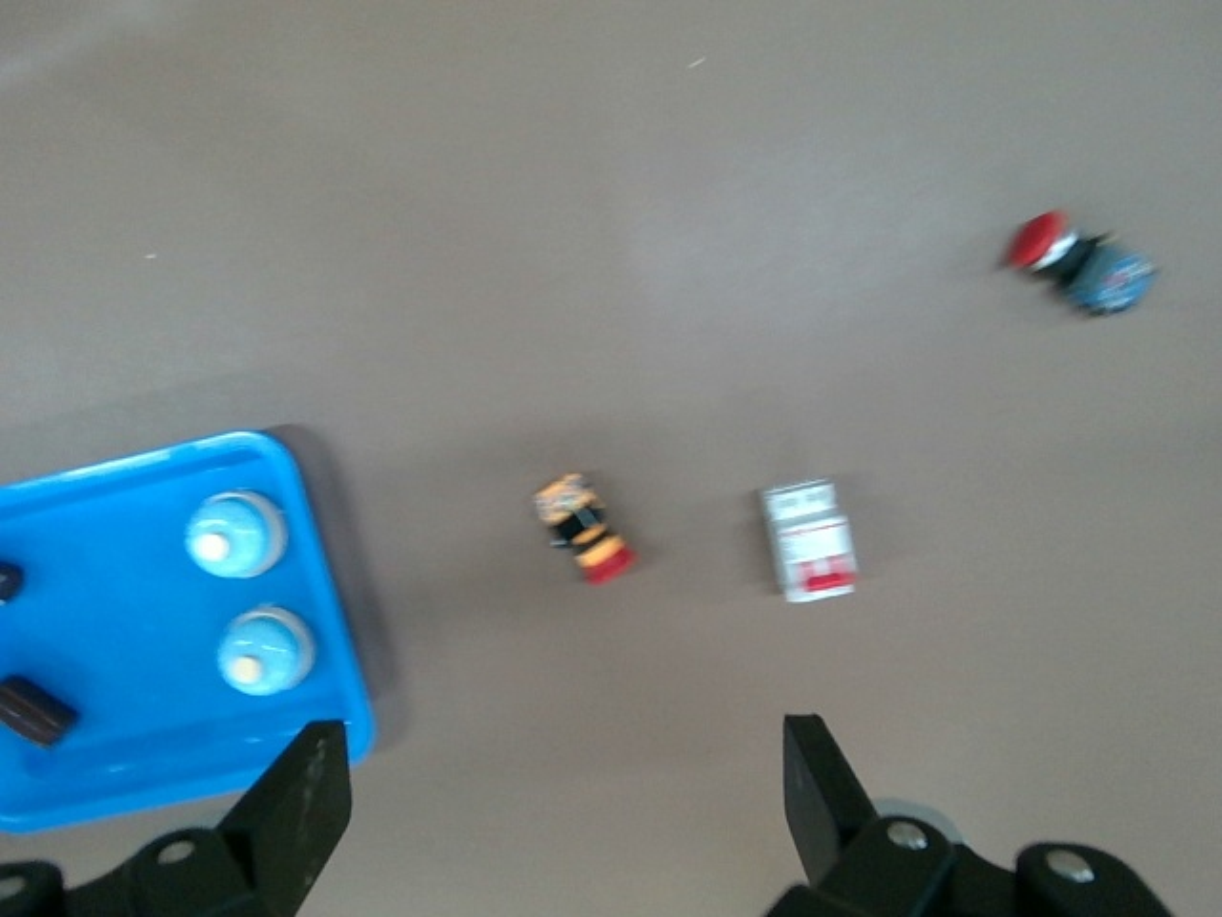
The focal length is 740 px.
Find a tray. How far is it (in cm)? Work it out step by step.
Pixel: (117, 619)
Edge pixels: (113, 462), (193, 798)
Size in the image = √((193 - 113)² + (798 - 462)²) = 345 px
Actual size ≈ 26.4 cm
Depth = focal length · actual size / size in the image = 740 · 26.4 / 345 = 56.6 cm
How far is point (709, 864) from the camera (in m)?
0.584
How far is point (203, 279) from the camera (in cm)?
52.7
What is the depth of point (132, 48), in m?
0.503
